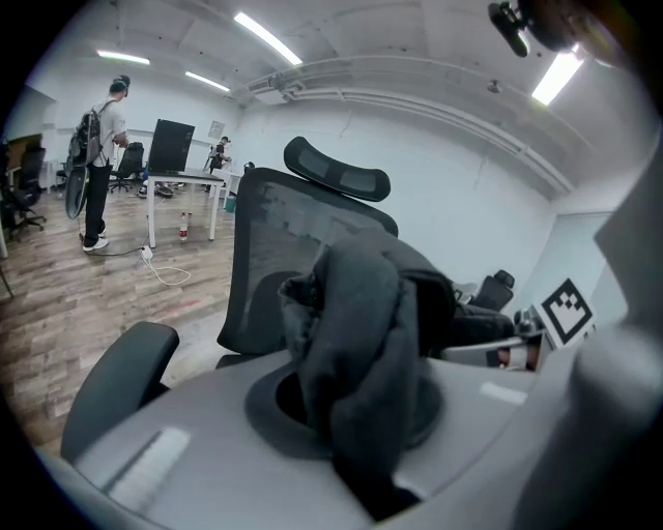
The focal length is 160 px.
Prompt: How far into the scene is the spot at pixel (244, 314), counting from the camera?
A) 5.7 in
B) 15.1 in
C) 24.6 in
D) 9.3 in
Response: B) 15.1 in

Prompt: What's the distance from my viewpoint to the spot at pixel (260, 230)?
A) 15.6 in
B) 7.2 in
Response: A) 15.6 in

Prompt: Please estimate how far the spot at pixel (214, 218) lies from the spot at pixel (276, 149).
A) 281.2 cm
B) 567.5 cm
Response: A) 281.2 cm

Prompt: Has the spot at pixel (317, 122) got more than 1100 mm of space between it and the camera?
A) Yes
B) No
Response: A) Yes

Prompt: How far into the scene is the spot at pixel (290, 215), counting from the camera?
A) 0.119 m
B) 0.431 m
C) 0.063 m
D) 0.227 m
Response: B) 0.431 m

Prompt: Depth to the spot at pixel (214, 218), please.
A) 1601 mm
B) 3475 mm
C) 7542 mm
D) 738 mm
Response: A) 1601 mm

